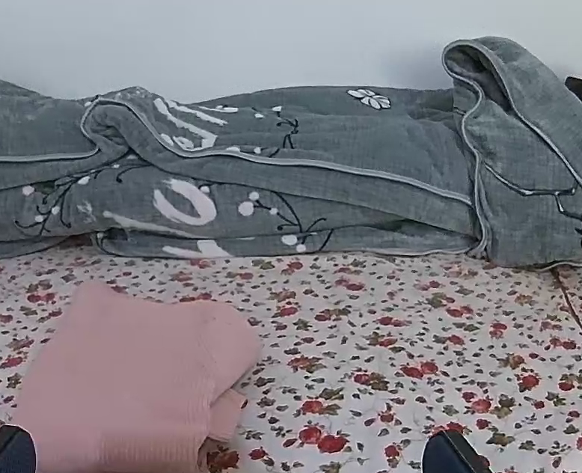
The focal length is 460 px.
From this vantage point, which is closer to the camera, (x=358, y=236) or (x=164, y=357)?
(x=164, y=357)

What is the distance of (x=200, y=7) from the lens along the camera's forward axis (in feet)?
2.88

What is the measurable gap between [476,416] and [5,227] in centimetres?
71.7

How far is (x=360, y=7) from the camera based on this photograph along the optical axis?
891 millimetres

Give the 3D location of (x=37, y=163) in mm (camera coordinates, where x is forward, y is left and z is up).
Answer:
(657, 401, 129)

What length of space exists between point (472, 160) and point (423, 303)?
0.26 meters

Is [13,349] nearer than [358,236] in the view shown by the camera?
Yes

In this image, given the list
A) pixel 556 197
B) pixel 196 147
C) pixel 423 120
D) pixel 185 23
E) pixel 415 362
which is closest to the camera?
pixel 415 362

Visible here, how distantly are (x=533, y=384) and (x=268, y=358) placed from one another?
284 millimetres

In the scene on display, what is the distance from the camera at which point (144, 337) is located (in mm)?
421

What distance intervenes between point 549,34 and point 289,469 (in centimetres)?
108.5

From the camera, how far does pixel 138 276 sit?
63.5 centimetres

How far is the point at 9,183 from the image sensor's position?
0.64m

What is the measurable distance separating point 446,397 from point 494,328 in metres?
0.17

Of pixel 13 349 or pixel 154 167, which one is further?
pixel 154 167

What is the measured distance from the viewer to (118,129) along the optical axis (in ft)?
2.28

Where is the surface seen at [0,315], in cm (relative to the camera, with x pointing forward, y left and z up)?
(52.9, 39.1, -9.8)

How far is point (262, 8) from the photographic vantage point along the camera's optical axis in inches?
34.89

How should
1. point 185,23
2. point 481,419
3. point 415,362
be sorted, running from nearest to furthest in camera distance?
point 481,419, point 415,362, point 185,23

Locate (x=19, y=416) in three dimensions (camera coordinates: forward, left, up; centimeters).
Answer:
(30.6, 21.8, -14.2)

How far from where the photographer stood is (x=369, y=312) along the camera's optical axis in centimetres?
55.3

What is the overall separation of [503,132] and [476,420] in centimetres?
46.8

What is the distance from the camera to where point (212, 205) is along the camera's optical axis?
673 millimetres
